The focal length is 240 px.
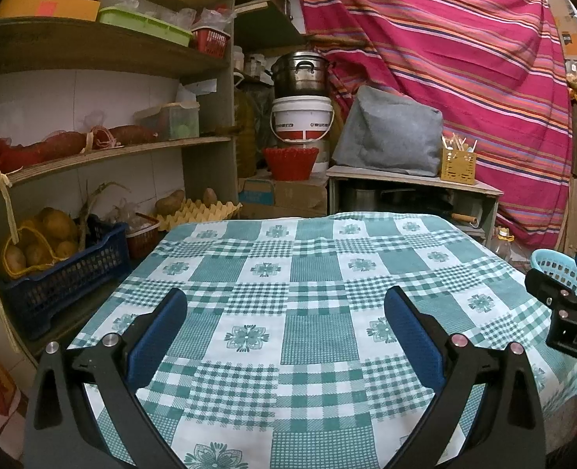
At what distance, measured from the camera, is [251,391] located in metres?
0.181

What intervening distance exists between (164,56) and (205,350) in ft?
2.483

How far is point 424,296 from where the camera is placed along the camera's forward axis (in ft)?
0.948

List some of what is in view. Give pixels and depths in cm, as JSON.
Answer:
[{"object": "striped red curtain", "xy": [460, 72], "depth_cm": 80.3}, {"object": "white bucket", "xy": [302, 118], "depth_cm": 99.5}, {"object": "green-and-white checked cloth", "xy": [316, 271], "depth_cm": 37.5}, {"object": "low cabinet", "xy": [413, 193], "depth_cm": 104.9}]

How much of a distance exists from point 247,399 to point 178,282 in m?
0.231

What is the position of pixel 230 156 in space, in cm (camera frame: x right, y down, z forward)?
(-21.7, -29.1, 85.1)

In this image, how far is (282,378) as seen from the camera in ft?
0.642

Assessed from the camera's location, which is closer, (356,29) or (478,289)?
(478,289)

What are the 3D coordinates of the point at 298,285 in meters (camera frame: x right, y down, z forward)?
(0.014, 0.073, 0.342)

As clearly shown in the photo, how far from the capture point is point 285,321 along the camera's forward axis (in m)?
0.273

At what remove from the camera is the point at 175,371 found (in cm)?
19.1

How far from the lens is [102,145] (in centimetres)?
41.2

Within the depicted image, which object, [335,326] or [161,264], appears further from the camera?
[161,264]

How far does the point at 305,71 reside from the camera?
903mm

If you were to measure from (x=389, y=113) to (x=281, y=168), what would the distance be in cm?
50.4

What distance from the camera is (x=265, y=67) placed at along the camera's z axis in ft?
3.601

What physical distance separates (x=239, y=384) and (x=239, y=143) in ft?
3.034

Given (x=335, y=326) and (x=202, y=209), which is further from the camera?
(x=202, y=209)
